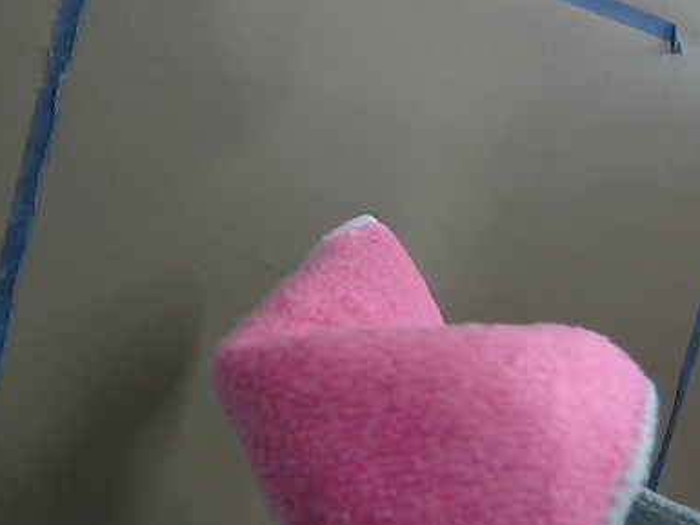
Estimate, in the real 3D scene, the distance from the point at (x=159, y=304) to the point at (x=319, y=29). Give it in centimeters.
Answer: 14.0 cm.
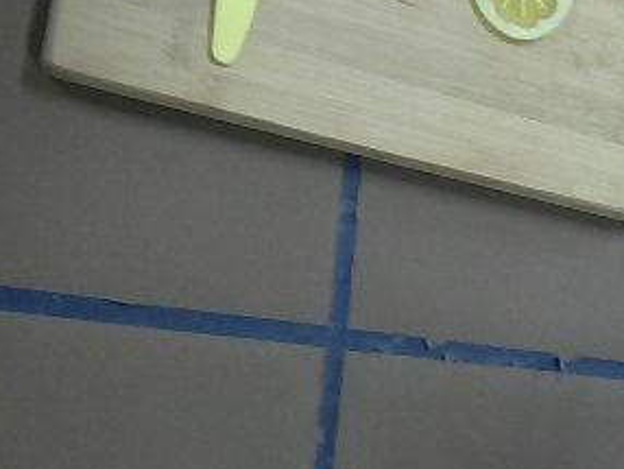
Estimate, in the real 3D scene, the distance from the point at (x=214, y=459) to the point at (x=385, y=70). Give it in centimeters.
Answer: 19.1 cm.
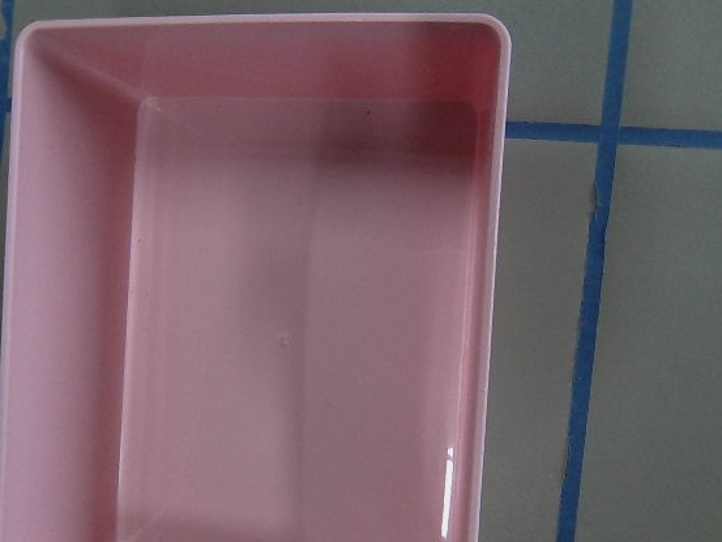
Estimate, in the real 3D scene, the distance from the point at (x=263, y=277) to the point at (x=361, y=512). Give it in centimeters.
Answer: 16.0 cm.
